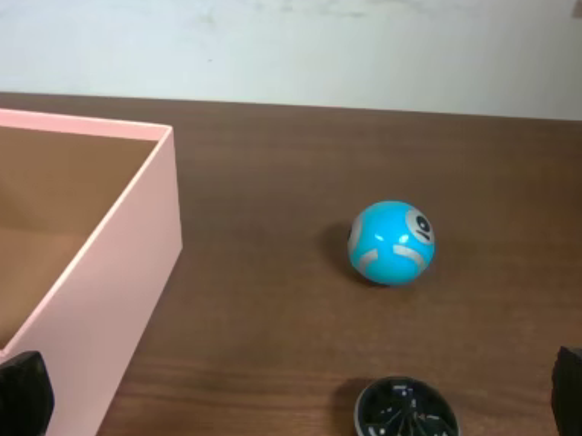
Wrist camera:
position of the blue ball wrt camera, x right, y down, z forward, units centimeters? (6.9, 2.3, 32.7)
